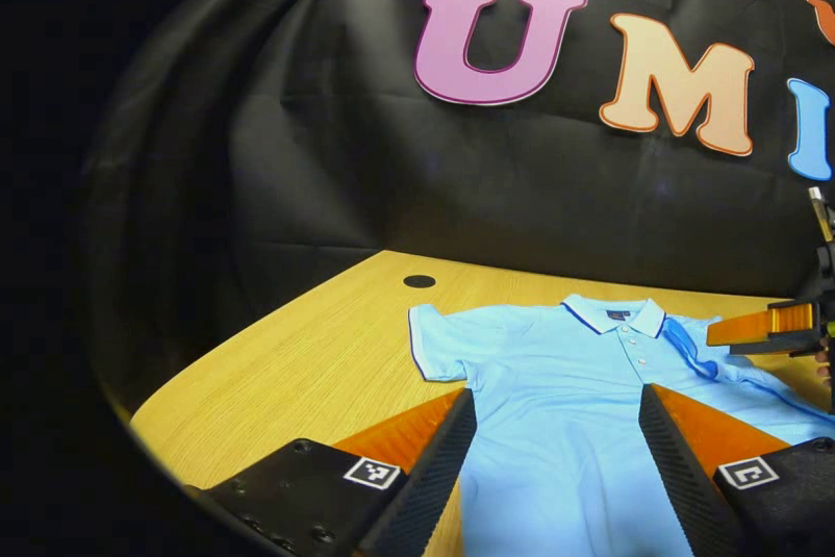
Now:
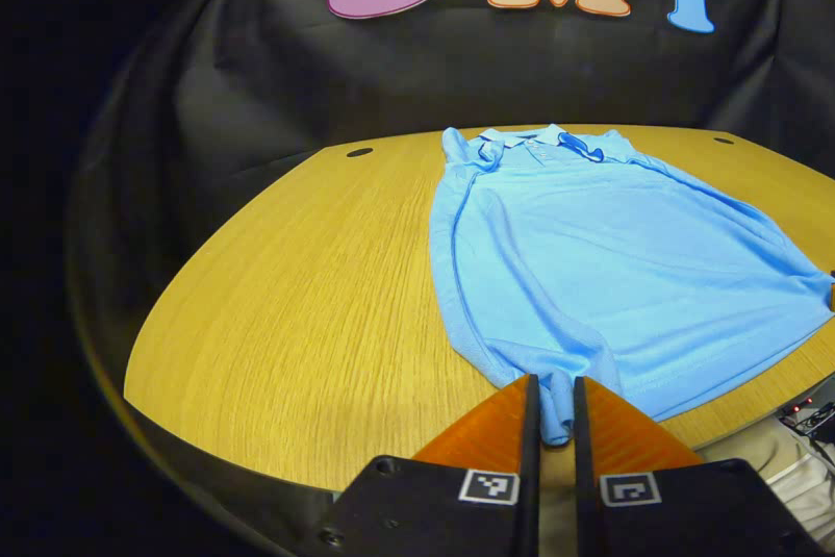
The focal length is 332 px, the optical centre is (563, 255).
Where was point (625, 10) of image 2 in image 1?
[746, 149]
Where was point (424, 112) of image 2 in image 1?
[501, 243]
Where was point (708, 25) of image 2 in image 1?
[826, 170]
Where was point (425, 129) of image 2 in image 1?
[499, 265]
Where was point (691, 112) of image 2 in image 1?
[790, 280]
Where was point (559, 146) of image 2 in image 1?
[658, 339]
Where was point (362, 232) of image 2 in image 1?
hidden
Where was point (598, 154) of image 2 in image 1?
[710, 367]
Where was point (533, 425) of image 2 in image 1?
on the gripper
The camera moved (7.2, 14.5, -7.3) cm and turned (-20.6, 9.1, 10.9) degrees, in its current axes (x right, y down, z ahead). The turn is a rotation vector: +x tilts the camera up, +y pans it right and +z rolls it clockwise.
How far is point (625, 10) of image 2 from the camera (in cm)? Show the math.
Match in image 1: (746, 149)
Lens distortion: too large to triangulate
Depth by eye ≈ 55.2 cm
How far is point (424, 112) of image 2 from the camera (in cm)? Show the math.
Match in image 1: (501, 243)
Lens distortion: too large to triangulate
Depth by eye ≈ 61.6 cm
